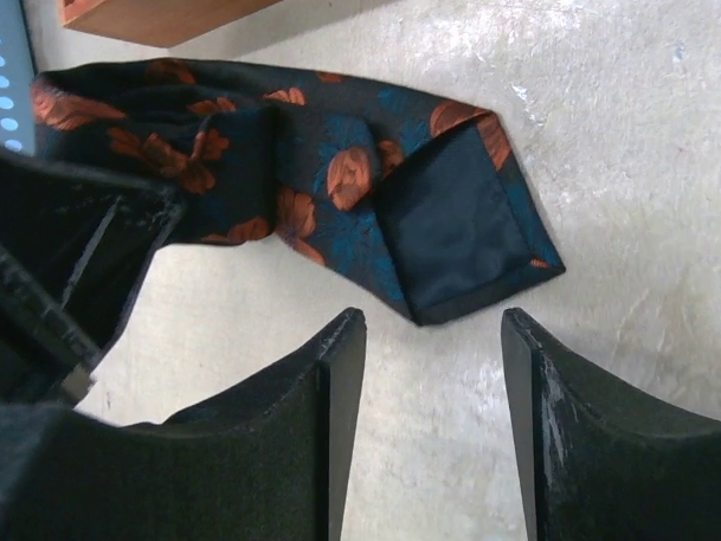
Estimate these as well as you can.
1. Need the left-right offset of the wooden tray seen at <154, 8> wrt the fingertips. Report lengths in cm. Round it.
left by 12
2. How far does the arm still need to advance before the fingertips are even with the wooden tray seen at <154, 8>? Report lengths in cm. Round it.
14
